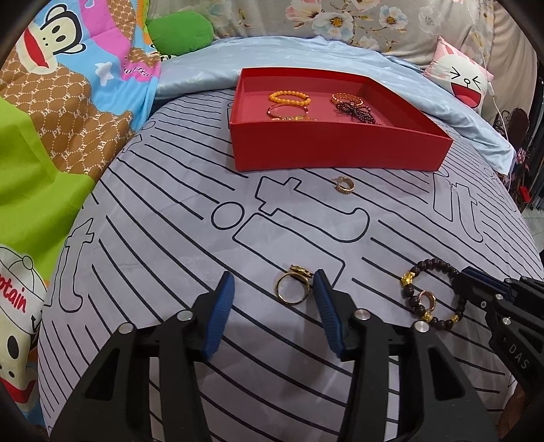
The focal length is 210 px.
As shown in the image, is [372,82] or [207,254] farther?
[372,82]

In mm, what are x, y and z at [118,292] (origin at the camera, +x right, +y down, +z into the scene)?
(-110, 51, 113)

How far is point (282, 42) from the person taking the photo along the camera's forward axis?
26.83 inches

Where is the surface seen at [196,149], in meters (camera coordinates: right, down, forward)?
(-0.084, -0.080, 0.211)

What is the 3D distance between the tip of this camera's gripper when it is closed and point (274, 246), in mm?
20

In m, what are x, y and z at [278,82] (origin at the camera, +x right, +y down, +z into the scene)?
(0.012, -0.244, 0.312)

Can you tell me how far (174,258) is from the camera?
0.436 ft

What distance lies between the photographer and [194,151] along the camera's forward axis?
209 mm

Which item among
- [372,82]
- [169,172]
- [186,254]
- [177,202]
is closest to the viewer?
[186,254]

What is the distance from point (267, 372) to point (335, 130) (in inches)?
6.96

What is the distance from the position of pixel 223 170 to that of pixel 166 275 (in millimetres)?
108

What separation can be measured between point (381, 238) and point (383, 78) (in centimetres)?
49.2

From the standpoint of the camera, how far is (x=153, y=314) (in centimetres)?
10.8

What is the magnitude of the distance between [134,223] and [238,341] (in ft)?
0.42

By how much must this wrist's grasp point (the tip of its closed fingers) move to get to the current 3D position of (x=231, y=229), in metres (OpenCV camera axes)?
(-0.029, -0.029, 0.018)

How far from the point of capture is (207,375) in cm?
8.9

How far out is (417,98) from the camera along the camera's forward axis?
1.056 ft

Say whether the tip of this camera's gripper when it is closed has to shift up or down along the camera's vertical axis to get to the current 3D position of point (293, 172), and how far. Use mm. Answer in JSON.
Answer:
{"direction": "up", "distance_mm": 79}

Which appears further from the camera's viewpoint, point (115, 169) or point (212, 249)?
point (115, 169)

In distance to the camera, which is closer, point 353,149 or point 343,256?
point 343,256

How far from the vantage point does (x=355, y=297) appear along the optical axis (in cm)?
11.8

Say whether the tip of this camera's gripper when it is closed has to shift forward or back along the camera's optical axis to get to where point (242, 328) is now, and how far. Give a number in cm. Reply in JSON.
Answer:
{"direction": "back", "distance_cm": 2.3}

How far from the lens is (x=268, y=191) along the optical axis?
0.17 metres

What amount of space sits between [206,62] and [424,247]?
1.881ft

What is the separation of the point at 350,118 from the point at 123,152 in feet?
1.06

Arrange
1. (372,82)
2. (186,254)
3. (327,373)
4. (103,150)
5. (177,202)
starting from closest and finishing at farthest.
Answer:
1. (327,373)
2. (186,254)
3. (177,202)
4. (103,150)
5. (372,82)

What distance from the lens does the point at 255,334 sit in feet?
0.35
